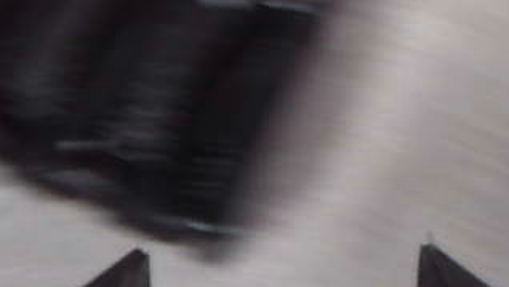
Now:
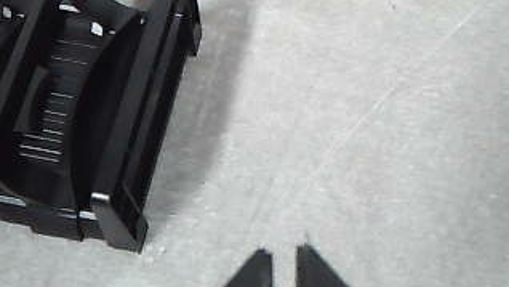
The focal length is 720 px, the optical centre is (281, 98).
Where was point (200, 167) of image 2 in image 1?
[302, 182]
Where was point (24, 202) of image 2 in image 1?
[108, 194]
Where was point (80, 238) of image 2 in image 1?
[158, 240]
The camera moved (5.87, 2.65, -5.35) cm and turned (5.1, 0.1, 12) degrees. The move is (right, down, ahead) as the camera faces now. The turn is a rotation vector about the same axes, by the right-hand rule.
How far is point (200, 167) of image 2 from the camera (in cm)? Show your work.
Same point in image 1: (302, 182)
Lens distortion: small
With the camera's turn undone = (302, 182) rotated by (-5.1, -0.1, -12) degrees = (325, 241)
Disparity in x = 325 - 200 = 125 px
Pixels from centre = 325 - 281 = 44 px
Depth = (focal length × move right - pixels from centre × move ahead) / disparity = (720 × 5.87 - 44 × (-5.35)) / 125 = (4226.4 - (-235.4)) / 125 = 4461.8 / 125 = 35.7 cm
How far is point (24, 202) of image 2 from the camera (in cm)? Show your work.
Same point in image 1: (108, 194)
Lens distortion: small
With the camera's turn undone = (108, 194) rotated by (-5.1, -0.1, -12) degrees = (134, 295)
Disparity in x = 134 - 24 = 110 px
Pixels from centre = 134 - 281 = -147 px
Depth = (focal length × move right - pixels from centre × move ahead) / disparity = (720 × 5.87 - (-147) × (-5.35)) / 110 = (4226.4 - 786.45) / 110 = 3439.95 / 110 = 31.3 cm
